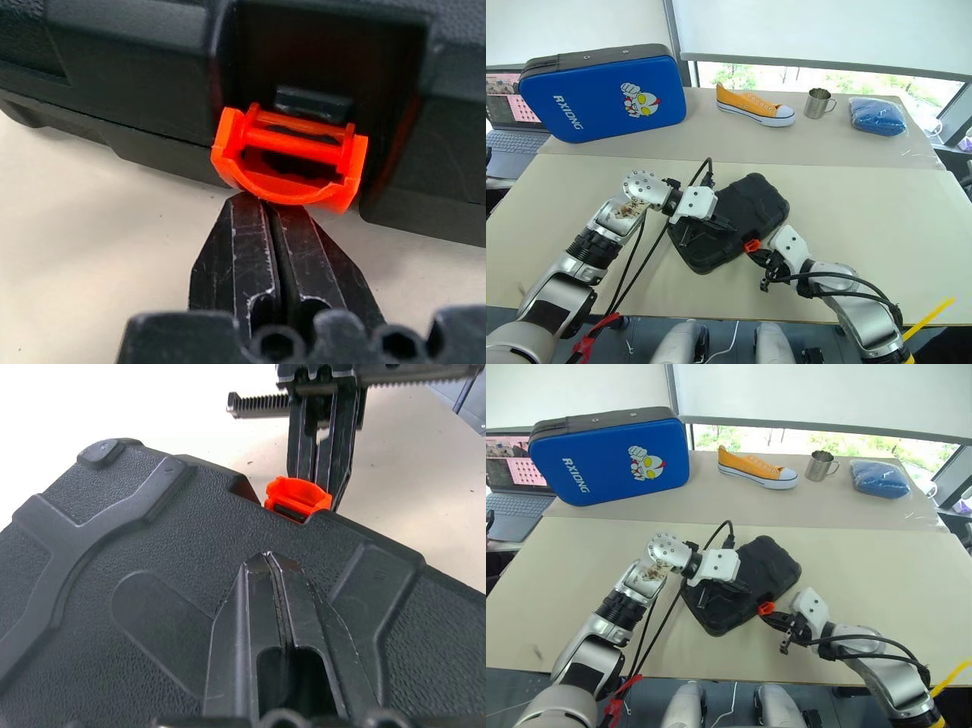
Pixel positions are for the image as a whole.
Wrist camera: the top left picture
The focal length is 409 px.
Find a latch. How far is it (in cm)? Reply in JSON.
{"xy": [289, 155], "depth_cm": 8.1}
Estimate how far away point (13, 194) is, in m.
0.128
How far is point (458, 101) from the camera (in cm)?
6.2
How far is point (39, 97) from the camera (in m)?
0.106
